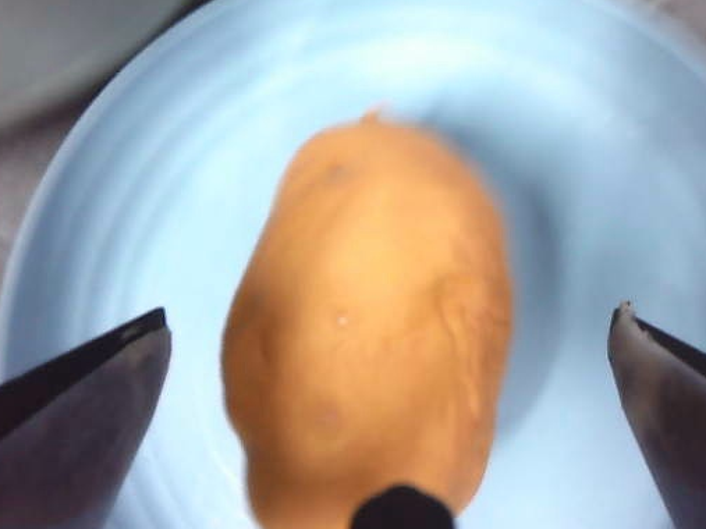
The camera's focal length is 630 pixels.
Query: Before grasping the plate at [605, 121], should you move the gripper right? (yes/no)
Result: Yes.
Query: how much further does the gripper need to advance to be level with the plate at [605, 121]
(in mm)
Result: ~50 mm.
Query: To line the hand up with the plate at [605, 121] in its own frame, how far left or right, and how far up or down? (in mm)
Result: 57 mm to the right, then 32 mm up.
